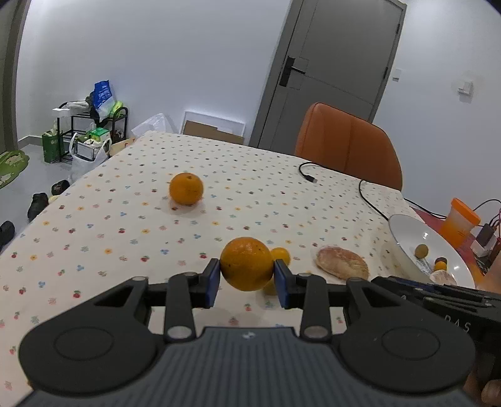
the small orange fruit at x=187, y=187 aperture needed	4.2 cm
more remote of the small orange fruit at x=187, y=187 and the white plate	the white plate
